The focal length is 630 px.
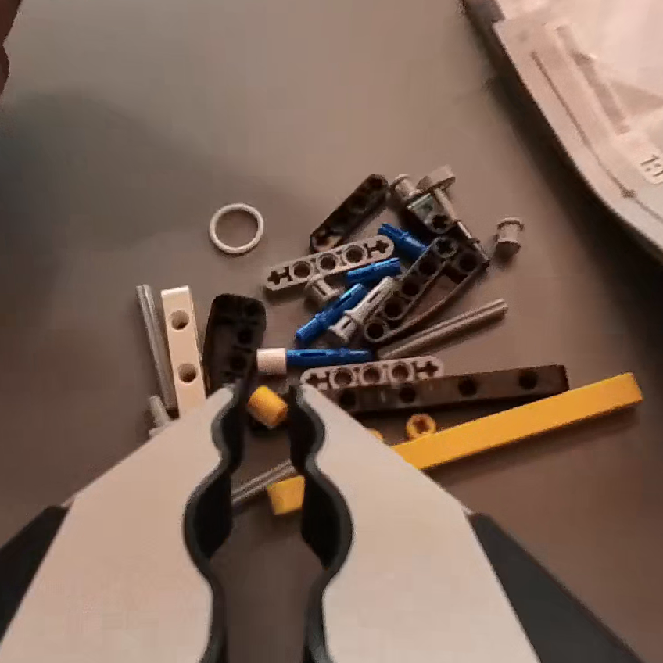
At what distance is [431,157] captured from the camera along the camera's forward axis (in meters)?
0.21

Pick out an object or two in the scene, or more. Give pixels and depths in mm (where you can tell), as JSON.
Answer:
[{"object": "long black beam", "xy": [455, 385], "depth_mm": 175}, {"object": "yellow beam", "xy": [520, 421], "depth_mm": 171}, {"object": "small yellow bush", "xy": [266, 407], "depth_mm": 168}, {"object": "white beam", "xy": [180, 344], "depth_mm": 175}, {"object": "white ring", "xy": [236, 228]}]

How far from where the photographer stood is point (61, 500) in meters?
0.16

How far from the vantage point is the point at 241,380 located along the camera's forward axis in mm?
173

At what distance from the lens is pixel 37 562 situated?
0.08 m

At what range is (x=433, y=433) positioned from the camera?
0.563 ft

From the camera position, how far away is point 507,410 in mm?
172

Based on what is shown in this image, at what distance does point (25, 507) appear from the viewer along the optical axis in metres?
0.16

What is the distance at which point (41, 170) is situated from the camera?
0.21 m
